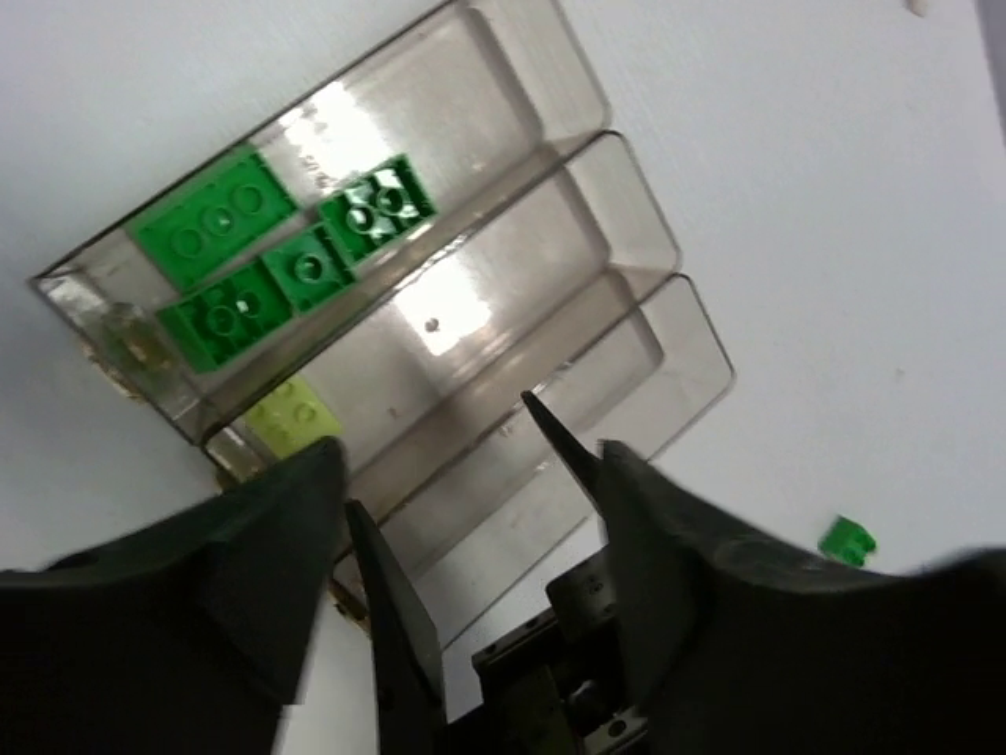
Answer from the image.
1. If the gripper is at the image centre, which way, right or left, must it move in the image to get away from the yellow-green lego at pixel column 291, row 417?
right
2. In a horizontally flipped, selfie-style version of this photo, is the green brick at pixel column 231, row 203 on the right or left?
right
